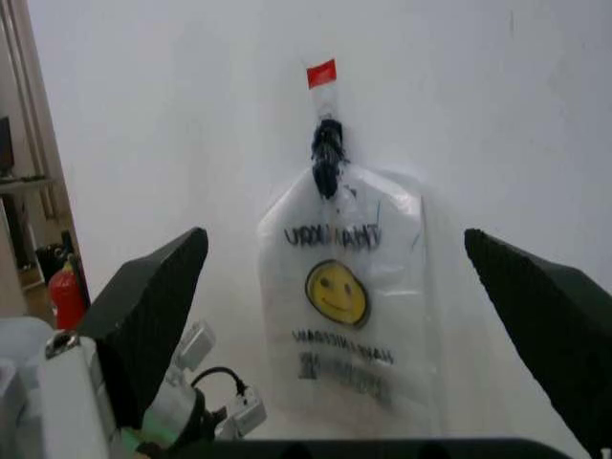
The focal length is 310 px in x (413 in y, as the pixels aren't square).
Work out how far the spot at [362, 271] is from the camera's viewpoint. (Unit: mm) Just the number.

505

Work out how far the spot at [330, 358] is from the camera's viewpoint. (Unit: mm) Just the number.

578

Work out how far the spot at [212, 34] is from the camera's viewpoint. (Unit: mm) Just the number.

591

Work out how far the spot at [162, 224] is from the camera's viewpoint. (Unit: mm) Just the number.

733

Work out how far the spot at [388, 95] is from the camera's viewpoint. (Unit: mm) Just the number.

481

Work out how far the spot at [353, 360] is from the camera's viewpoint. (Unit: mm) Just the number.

541

